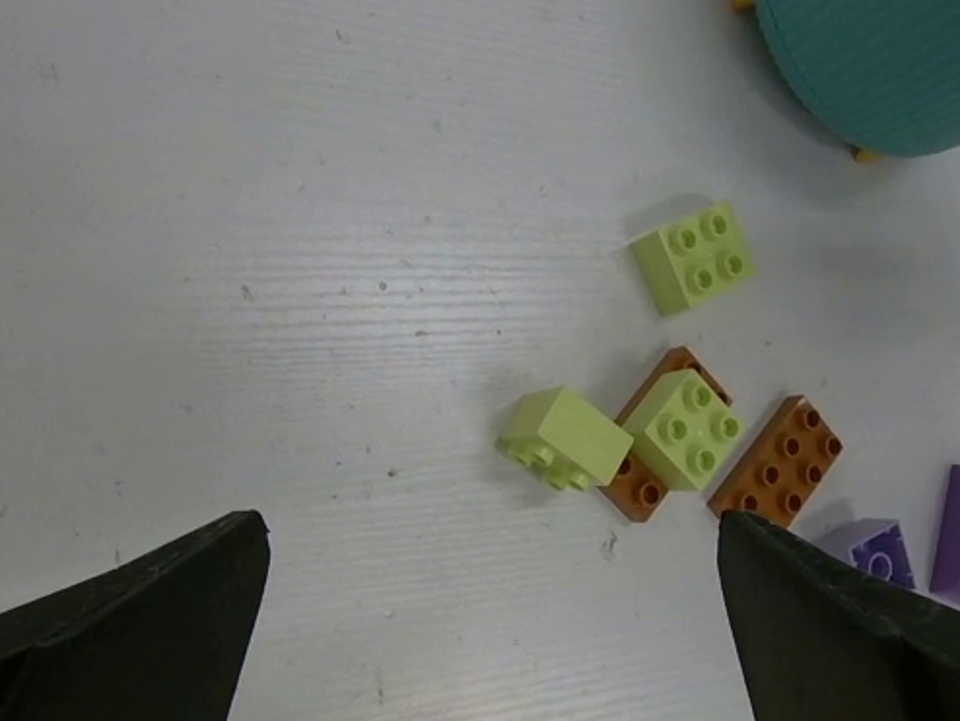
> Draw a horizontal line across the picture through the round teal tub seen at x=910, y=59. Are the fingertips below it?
yes
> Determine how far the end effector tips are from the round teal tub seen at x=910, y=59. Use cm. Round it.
24
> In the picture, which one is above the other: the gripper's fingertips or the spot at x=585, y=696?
the gripper's fingertips
